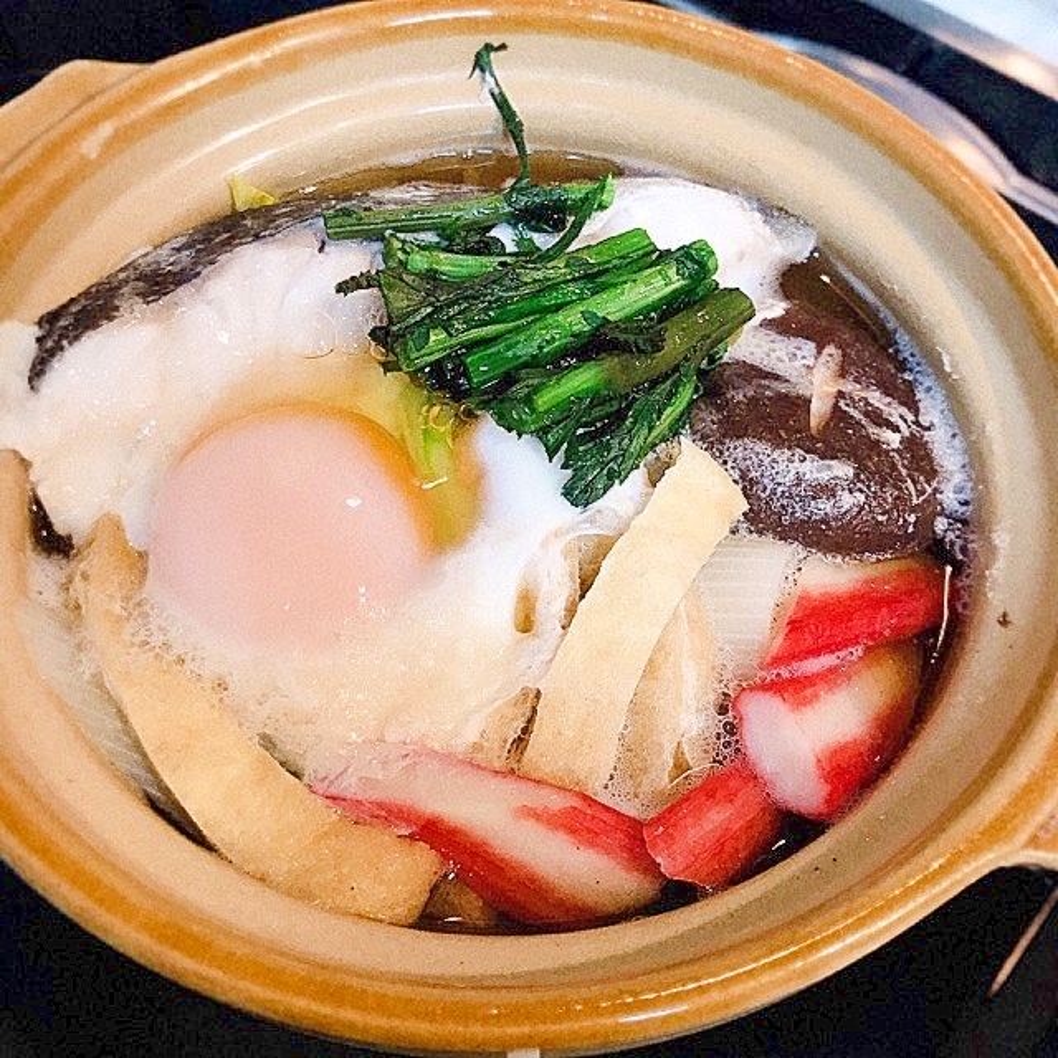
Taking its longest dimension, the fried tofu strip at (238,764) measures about 2.6 inches.
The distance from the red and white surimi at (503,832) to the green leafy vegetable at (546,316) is 3.1 inches.
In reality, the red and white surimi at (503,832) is 0.7 inches wide.
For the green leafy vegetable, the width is 1.6 inches.
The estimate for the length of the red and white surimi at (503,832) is 1.9 inches.
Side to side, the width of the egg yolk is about 1.7 inches.
